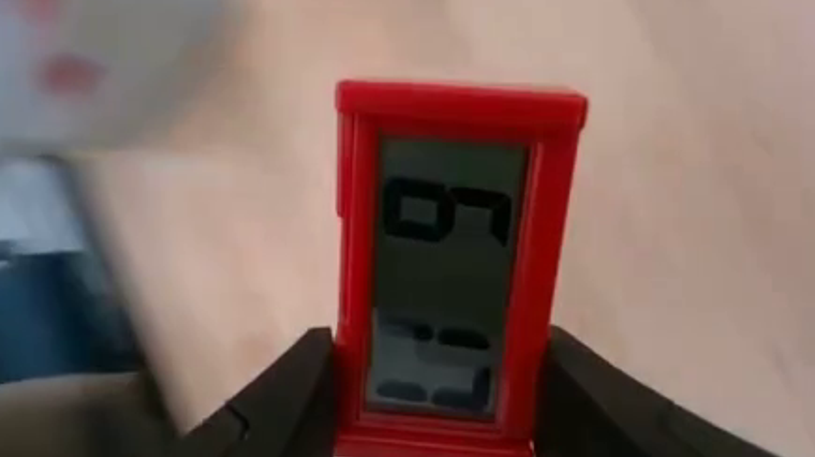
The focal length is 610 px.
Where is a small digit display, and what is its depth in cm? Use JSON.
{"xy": [450, 182], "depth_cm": 8.2}
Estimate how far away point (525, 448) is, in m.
0.091
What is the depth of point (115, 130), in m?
0.290
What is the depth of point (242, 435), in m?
0.067
